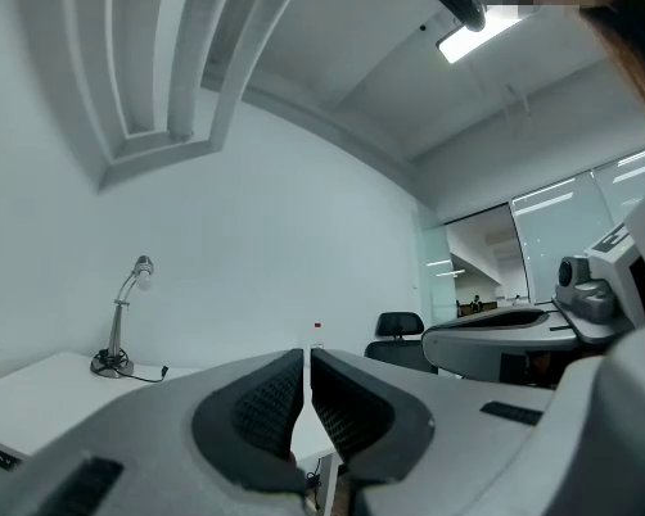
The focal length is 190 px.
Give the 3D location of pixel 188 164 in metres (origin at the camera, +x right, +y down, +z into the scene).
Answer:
(-0.694, -0.491, 0.815)

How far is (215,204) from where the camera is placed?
863mm

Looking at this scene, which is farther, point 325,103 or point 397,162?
point 397,162

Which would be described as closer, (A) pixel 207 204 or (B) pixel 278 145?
(A) pixel 207 204

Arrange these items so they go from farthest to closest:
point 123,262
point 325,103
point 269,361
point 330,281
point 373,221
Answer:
point 325,103, point 373,221, point 330,281, point 123,262, point 269,361

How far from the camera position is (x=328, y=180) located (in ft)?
4.523

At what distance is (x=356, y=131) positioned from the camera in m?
2.127

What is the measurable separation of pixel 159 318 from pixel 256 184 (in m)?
0.842

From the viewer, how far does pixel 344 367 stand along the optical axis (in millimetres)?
83

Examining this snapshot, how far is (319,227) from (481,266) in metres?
4.873

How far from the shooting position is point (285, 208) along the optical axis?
3.621 feet

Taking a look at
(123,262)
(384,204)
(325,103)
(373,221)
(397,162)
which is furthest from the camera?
(397,162)

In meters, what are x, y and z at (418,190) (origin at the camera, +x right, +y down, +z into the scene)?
(1.472, -1.020, 2.741)

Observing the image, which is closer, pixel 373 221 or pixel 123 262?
pixel 123 262

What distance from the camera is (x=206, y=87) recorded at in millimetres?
952

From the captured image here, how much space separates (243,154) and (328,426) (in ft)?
4.154

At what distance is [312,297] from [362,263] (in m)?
0.490

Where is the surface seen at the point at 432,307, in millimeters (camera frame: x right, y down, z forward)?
(1147, 513, 1870)

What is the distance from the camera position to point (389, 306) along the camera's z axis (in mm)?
1460

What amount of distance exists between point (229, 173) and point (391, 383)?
3.770 ft

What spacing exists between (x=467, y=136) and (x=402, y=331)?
3.116 m

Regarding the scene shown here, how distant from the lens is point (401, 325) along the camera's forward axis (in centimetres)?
135.5

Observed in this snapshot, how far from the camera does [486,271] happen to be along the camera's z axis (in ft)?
14.159
